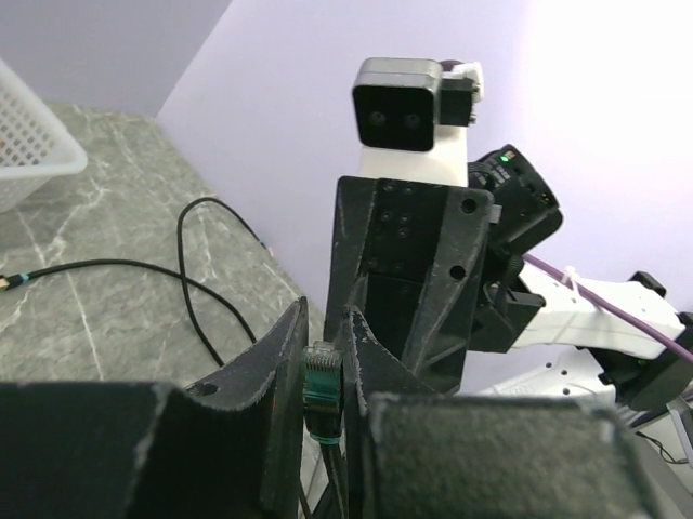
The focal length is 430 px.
Answer this for the image: pixel (525, 226) closer to the camera than pixel (205, 295)? Yes or no?
=> yes
Answer this for the image: pixel (145, 34) closer to the camera than pixel (61, 18)? Yes or no?
=> no
Tell me if pixel (564, 56) is nearer to the camera than 10 inches. Yes or no?
=> no
How far back from the lens is pixel (639, 146)? Report lengths in inches. Answer in a sentence.
=> The photo places pixel (639, 146) at a depth of 24.2 inches.
Camera-to-pixel (589, 218) range? Report lengths in inches. Answer in a sentence.
=> Pixel (589, 218) has a depth from the camera of 25.8 inches.
